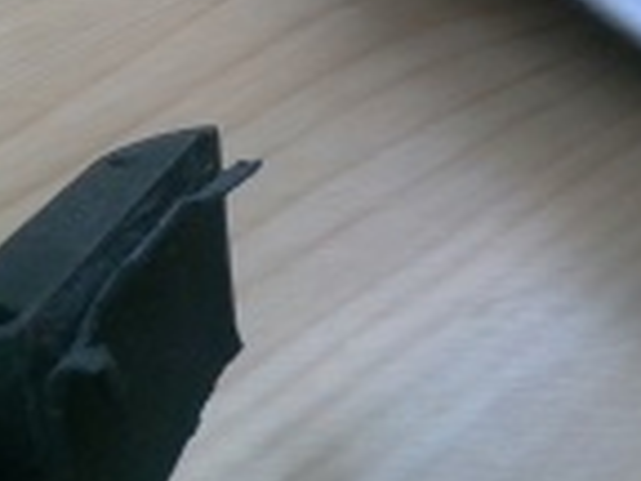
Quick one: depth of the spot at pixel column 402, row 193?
15.1 cm

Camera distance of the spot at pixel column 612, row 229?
14.3 cm

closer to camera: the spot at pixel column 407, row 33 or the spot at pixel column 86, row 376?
the spot at pixel column 86, row 376

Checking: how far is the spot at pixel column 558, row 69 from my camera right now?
15.8 cm

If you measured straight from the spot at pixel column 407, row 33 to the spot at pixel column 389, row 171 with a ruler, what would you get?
2.7 cm

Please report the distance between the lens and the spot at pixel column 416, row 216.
14.9 cm

